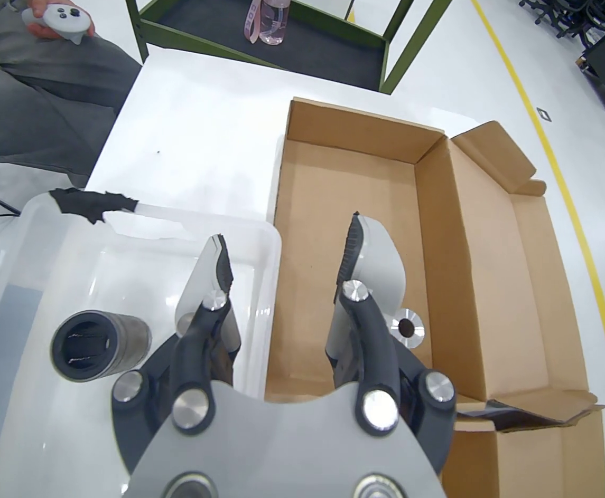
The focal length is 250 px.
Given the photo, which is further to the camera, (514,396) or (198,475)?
(514,396)

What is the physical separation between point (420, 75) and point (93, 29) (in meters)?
1.637

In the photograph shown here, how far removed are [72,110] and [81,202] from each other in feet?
1.056

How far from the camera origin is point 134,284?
0.265 meters

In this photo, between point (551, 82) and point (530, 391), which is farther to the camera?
point (551, 82)

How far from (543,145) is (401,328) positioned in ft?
6.875

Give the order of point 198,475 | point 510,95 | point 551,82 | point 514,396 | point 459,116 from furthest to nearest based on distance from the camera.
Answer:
point 551,82 → point 510,95 → point 459,116 → point 514,396 → point 198,475

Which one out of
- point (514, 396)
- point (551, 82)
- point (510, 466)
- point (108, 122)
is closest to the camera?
point (510, 466)

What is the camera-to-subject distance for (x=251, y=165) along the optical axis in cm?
33.6

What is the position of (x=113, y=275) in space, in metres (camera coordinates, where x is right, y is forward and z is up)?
(-0.203, 0.263, -0.029)

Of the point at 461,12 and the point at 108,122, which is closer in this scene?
the point at 108,122

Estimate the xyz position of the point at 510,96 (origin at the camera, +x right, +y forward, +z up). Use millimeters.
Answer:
(1461, 1634, 1070)

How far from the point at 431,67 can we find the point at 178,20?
1.530m

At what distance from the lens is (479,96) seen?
1528mm

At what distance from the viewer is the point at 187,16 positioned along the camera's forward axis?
65.1 centimetres

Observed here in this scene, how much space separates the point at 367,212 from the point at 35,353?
0.393 meters

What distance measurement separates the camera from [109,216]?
201mm

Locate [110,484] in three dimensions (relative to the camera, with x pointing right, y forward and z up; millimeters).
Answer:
(-173, 212, -212)

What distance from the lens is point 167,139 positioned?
1.062ft

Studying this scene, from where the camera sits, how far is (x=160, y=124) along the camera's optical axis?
0.328 meters

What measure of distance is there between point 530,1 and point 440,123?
398.5cm

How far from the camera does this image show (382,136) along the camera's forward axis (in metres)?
0.339

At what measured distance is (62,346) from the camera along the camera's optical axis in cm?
17.8
